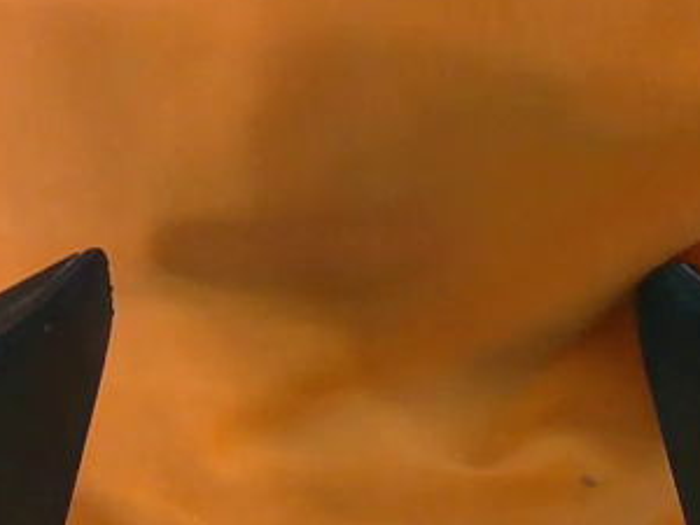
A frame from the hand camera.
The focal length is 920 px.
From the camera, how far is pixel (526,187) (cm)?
14.3cm

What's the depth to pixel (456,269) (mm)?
152mm

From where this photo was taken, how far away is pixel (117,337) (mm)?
172mm

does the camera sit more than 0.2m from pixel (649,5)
no

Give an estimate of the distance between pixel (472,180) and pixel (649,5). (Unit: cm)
3.8cm

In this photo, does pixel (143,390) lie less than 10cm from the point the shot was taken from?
no

